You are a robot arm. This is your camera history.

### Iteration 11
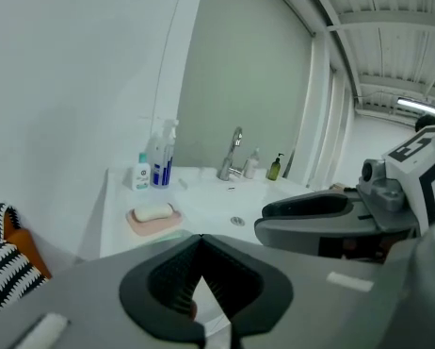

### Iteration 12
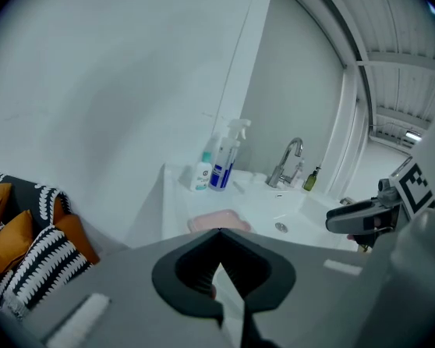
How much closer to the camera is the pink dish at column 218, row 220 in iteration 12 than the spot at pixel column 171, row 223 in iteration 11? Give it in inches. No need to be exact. 3
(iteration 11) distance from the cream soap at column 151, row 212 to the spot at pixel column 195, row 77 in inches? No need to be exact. 28
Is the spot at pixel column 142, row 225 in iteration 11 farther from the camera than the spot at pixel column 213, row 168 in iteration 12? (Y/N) N
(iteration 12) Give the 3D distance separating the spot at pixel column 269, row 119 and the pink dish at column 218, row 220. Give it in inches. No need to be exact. 28
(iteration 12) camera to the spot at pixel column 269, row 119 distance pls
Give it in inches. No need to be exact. 27
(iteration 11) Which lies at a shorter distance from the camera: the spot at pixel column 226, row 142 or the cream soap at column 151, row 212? cream soap at column 151, row 212
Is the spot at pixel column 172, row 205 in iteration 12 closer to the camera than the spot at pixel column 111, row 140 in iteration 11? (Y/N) Y
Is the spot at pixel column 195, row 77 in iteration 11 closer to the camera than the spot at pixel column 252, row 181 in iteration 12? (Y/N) N
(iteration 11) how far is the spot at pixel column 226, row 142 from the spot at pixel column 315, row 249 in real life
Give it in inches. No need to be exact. 35
